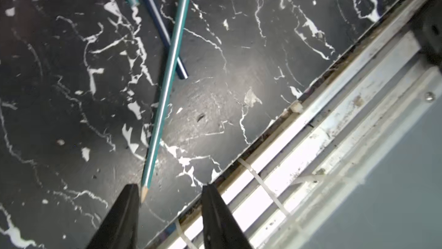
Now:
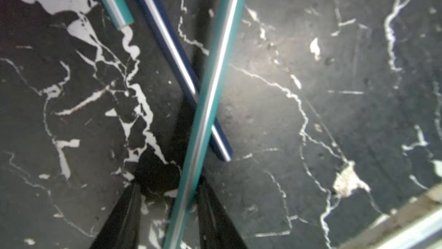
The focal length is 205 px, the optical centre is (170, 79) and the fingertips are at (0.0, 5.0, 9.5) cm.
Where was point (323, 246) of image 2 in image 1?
[243, 142]
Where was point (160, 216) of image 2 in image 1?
[148, 121]
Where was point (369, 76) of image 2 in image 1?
[251, 39]
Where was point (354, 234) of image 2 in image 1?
[258, 132]
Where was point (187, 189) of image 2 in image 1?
[165, 96]
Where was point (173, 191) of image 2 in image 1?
[156, 103]
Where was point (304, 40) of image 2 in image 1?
[220, 20]
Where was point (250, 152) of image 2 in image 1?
[198, 78]
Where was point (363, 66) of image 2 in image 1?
[248, 34]
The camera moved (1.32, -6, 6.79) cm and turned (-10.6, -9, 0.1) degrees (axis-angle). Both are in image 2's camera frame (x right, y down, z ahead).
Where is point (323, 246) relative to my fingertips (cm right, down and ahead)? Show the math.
Same point in image 1: (243, 142)
Lens distortion: small
Corrected for the turn = (243, 142) rotated by (10.6, 9, -0.1) degrees = (278, 105)
Shift in y = 105 - 246 = -141 px
Pixels from centre = 105 - 79 = 26 px
Depth = (focal length × move down - pixels from centre × move ahead) / shift = (205 × (-6) - 26 × 6.79) / (-141) = (-1230 - 176.54) / (-141) = -1406.54 / (-141) = 10.0 cm
Right of the camera ≈ 7.5 cm
Down from the camera ≈ 7.6 cm
From the fingertips = (right, down, depth) - fingertips = (7.5, 7.6, 10.0) - (0.0, 5.0, 9.5) = (7.5, 2.6, 0.5) cm
Is that point where the fingertips would close? no
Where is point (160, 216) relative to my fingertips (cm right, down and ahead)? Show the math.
Same point in image 1: (148, 121)
Lens distortion: small
Corrected for the turn = (148, 121) rotated by (10.6, 9, -0.1) degrees = (181, 82)
Shift in y = 82 - 216 = -134 px
Pixels from centre = 82 - 79 = 3 px
Depth = (focal length × move down - pixels from centre × move ahead) / shift = (205 × (-6) - 3 × 6.79) / (-134) = (-1230 - 20.37) / (-134) = -1250.37 / (-134) = 9.3 cm
Right of the camera ≈ -0.4 cm
Down from the camera ≈ 5.8 cm
From the fingertips = (right, down, depth) - fingertips = (-0.4, 5.8, 9.3) - (0.0, 5.0, 9.5) = (-0.4, 0.8, -0.2) cm
Is that point where the fingertips would close? yes
